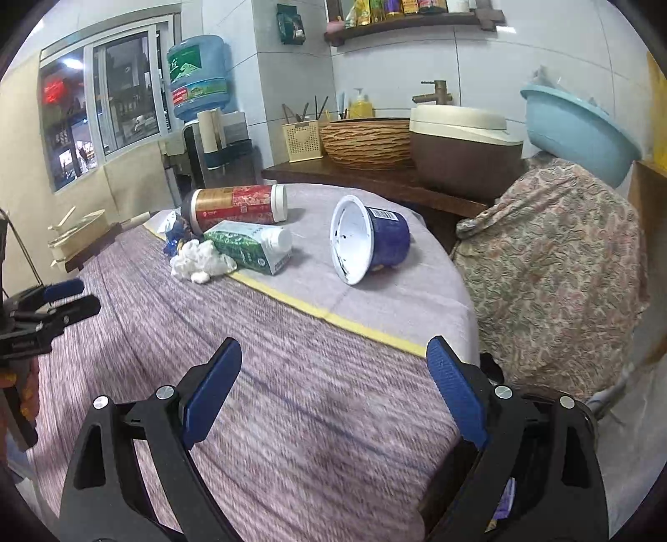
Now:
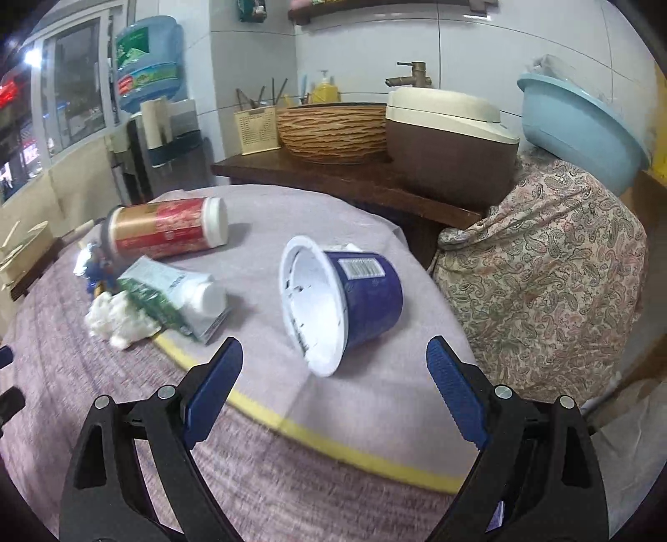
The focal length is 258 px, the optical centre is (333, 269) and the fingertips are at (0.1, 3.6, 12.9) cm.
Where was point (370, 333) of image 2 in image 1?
[388, 255]
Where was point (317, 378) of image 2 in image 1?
[352, 289]
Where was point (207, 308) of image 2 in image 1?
[281, 244]
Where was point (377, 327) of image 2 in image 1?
[392, 251]
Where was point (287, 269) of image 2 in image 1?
[336, 222]
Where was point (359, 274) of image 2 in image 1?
[381, 216]
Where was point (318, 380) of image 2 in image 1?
[352, 290]
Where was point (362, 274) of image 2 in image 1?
[383, 216]
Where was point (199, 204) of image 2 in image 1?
[268, 188]
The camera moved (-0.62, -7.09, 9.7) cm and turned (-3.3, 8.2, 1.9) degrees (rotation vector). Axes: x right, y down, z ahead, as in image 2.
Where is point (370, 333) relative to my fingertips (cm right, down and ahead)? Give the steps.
In image 1: (388, 255)
Lens distortion: small
With the camera's turn undone = (388, 255) rotated by (3.3, -8.2, -1.9) degrees = (350, 239)
Parallax in y = 239 - 333 = -94 px
Pixels from centre = 239 - 269 = -30 px
Depth = (focal length * move down - pixels from centre * move ahead) / parallax = (258 * (-7.09) - (-30) * 9.7) / (-94) = (-1829.22 - (-291)) / (-94) = -1538.22 / (-94) = 16.4 cm
Right of the camera = (x - centre x) * depth / focal length = (370 - 333) * 16.4 / 258 = 2.4 cm
Down from the camera = (y - centre y) * depth / focal length = (333 - 269) * 16.4 / 258 = 4.1 cm
From the fingertips = (right, down, depth) - fingertips = (2.4, 4.1, 16.4) - (0.1, 3.6, 12.9) = (2.3, 0.5, 3.5) cm
Is that point where the fingertips would close? no
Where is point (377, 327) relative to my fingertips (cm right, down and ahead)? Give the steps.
In image 1: (392, 251)
Lens distortion: small
With the camera's turn undone = (392, 251) rotated by (3.3, -8.2, -1.9) degrees = (353, 235)
Parallax in y = 235 - 327 = -92 px
Pixels from centre = 235 - 269 = -34 px
Depth = (focal length * move down - pixels from centre * move ahead) / parallax = (258 * (-7.09) - (-34) * 9.7) / (-92) = (-1829.22 - (-329.8)) / (-92) = -1499.42 / (-92) = 16.3 cm
Right of the camera = (x - centre x) * depth / focal length = (377 - 333) * 16.3 / 258 = 2.8 cm
Down from the camera = (y - centre y) * depth / focal length = (327 - 269) * 16.3 / 258 = 3.7 cm
From the fingertips = (right, down, depth) - fingertips = (2.8, 3.7, 16.3) - (0.1, 3.6, 12.9) = (2.7, 0.1, 3.4) cm
Is that point where the fingertips would close? no
